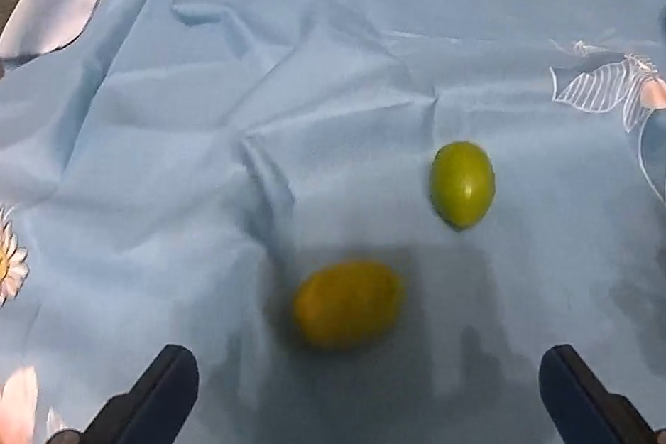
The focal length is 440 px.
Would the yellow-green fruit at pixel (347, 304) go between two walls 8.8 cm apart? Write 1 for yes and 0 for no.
1

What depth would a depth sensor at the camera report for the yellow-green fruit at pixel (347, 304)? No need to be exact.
The yellow-green fruit at pixel (347, 304) sits about 16 cm away.

